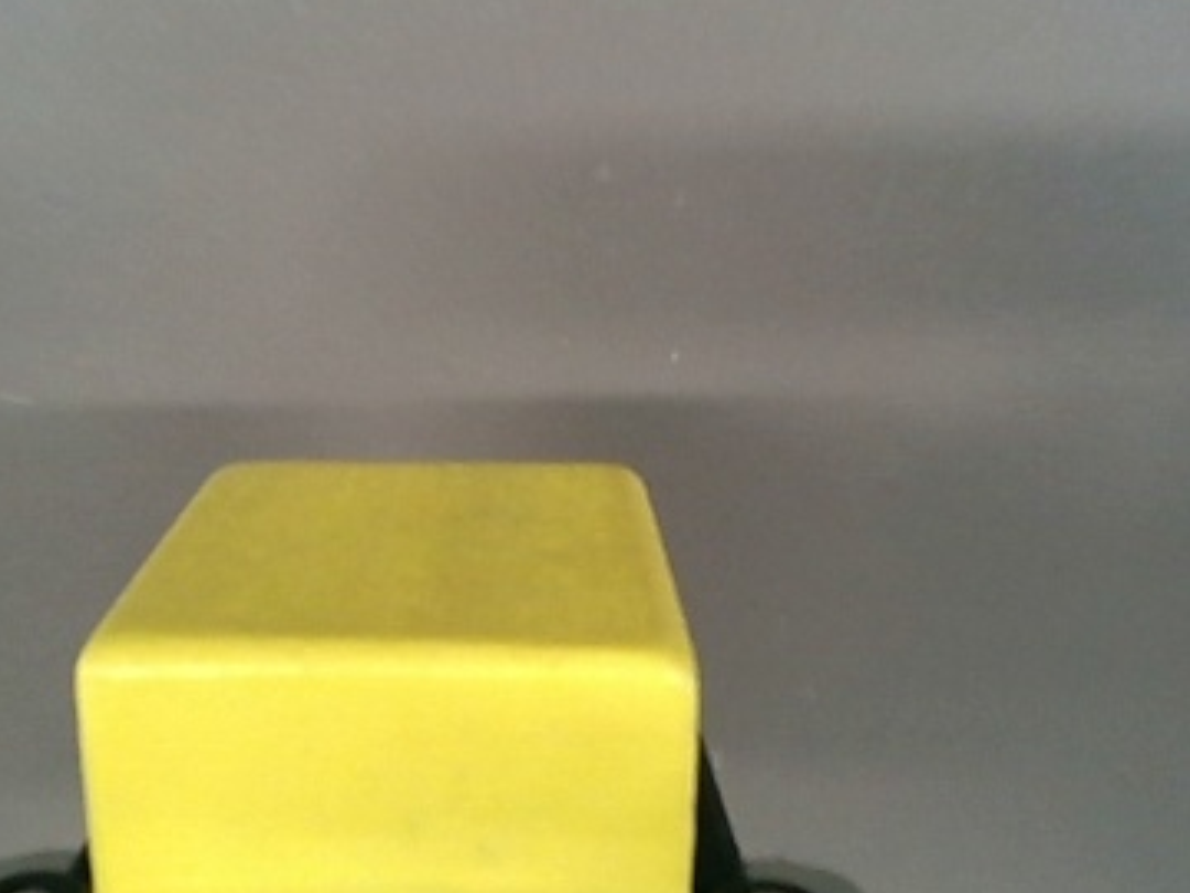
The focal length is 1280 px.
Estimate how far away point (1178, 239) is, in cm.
21.0
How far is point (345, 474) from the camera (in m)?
0.149
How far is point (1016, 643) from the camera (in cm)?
22.9
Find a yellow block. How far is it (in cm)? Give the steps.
Position in the image: (388, 699)
Opposite edges: (87, 792), (692, 792)
Size in pixels = 692 - 87 = 605 px
Physical size ≈ 5.0 cm
Depth = focal length × physical size / size in pixels = 1280 × 5.0 / 605 = 10.6 cm
